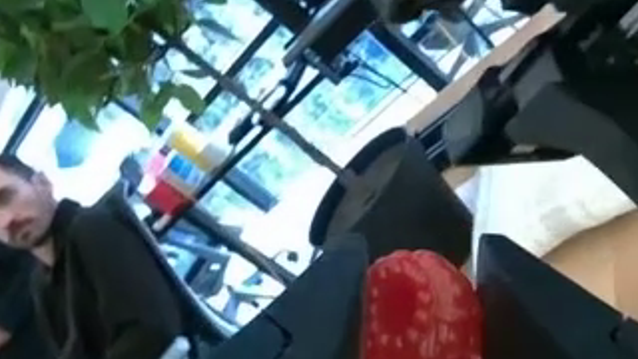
[request] Can the camera see the small red berry right now?
[reply] Yes
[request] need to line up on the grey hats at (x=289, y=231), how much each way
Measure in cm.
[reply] Not in this picture
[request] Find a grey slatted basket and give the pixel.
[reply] No grey slatted basket visible
